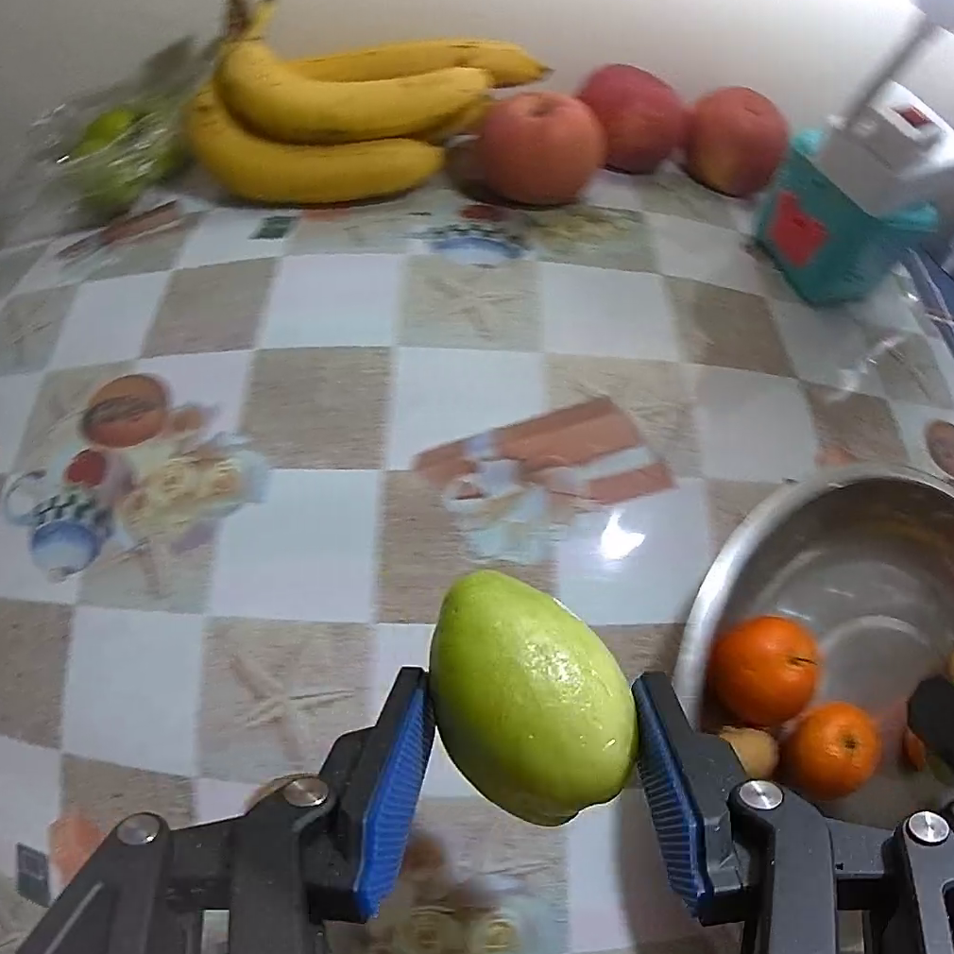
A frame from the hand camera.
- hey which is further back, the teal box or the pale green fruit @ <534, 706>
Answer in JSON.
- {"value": "teal box"}
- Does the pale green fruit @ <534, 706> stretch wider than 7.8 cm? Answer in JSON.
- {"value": false}
